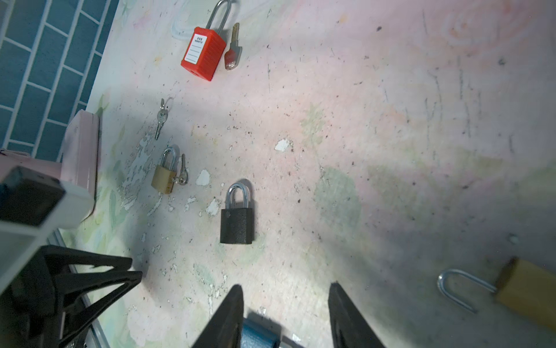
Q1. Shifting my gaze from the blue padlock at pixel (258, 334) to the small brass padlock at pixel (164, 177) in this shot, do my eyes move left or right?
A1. left

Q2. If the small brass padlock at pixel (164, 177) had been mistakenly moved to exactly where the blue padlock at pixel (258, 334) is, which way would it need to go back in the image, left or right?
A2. left

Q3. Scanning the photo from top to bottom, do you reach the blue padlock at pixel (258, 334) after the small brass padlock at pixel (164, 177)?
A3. yes

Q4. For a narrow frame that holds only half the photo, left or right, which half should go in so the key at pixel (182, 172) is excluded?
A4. right

